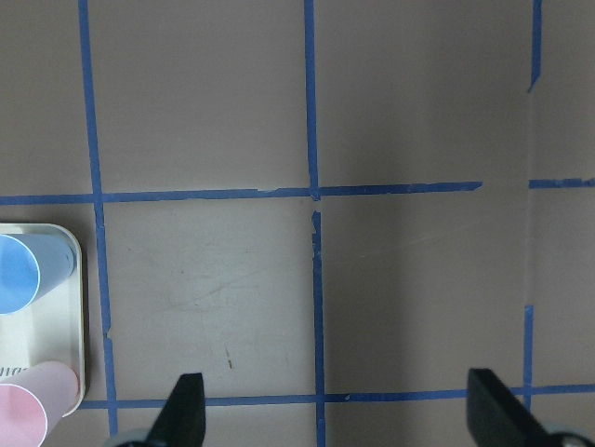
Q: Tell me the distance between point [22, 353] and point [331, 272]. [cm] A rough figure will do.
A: 37 centimetres
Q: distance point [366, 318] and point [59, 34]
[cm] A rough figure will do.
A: 46 centimetres
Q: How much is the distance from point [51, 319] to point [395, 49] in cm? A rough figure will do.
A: 49 centimetres
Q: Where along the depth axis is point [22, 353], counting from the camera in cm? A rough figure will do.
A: 49 centimetres
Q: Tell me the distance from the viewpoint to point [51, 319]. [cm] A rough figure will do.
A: 49 centimetres
